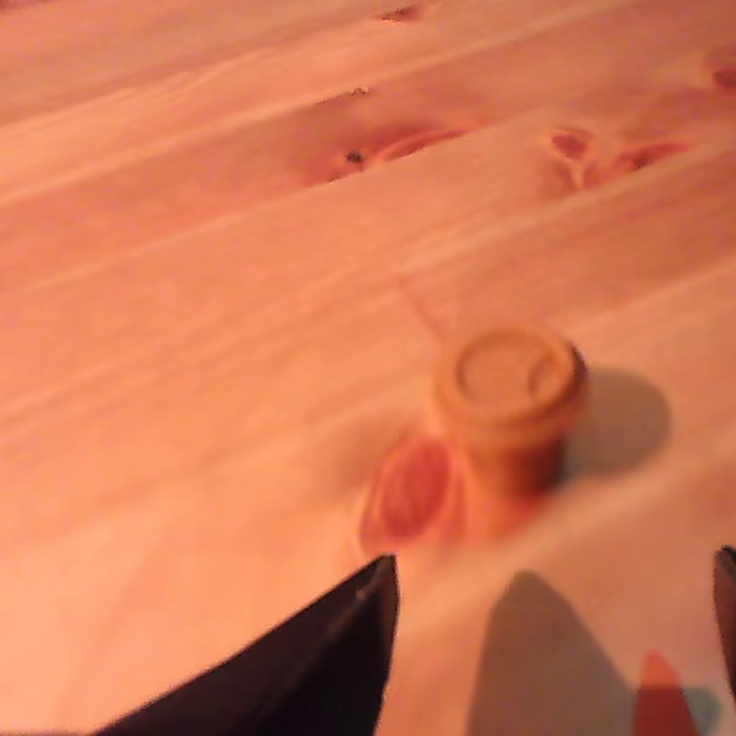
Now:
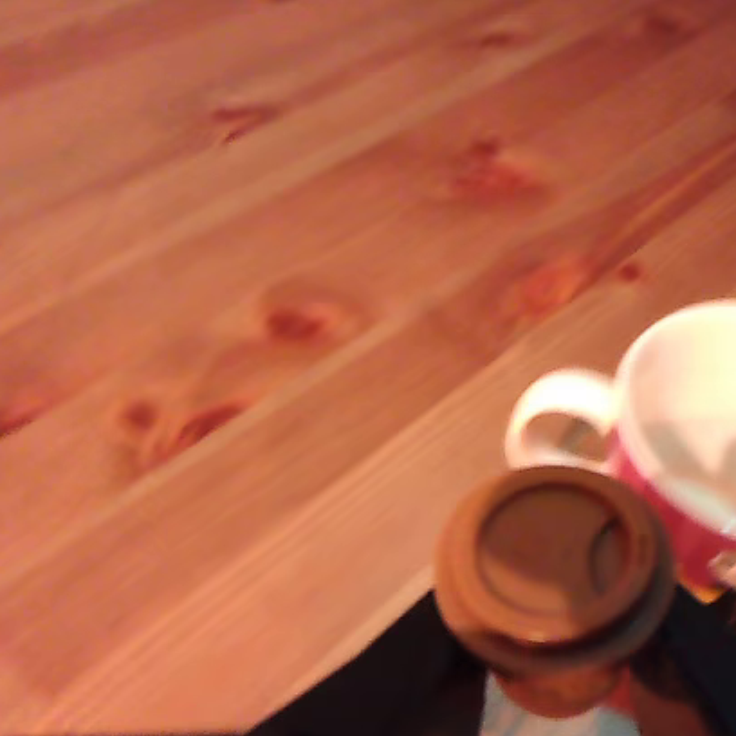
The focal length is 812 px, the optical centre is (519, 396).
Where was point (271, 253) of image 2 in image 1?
[718, 20]
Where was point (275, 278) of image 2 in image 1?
[722, 40]
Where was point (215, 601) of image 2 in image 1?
[652, 318]
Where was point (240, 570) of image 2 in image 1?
[682, 293]
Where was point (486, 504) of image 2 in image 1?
moved
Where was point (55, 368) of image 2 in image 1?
[487, 96]
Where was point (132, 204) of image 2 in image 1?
out of view
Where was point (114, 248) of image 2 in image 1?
[550, 7]
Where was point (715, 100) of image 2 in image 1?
out of view
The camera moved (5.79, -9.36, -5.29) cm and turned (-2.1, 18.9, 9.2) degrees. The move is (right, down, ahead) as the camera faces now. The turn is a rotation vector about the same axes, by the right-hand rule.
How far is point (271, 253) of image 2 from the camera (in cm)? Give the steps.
Same point in image 1: (718, 20)
Lens distortion: small
With the camera's turn undone = (718, 20) rotated by (2.1, -18.9, -9.2) degrees = (383, -17)
Disparity in y = -17 − 253 = -270 px
Pixels from centre = -17 − 396 = -413 px
Depth = (focal length × move down − pixels from centre × move ahead) / disparity = (812 × (-9.36) − (-413) × (-5.29)) / (-270) = (-7600.32 − 2184.77) / (-270) = -9785.09 / (-270) = 36.2 cm
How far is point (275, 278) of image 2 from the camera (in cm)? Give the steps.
Same point in image 1: (722, 40)
Lens distortion: small
With the camera's turn undone = (722, 40) rotated by (2.1, -18.9, -9.2) degrees = (390, 3)
Disparity in y = 3 − 278 = -275 px
Pixels from centre = 3 − 396 = -393 px
Depth = (focal length × move down − pixels from centre × move ahead) / disparity = (812 × (-9.36) − (-393) × (-5.29)) / (-275) = (-7600.32 − 2078.97) / (-275) = -9679.29 / (-275) = 35.2 cm
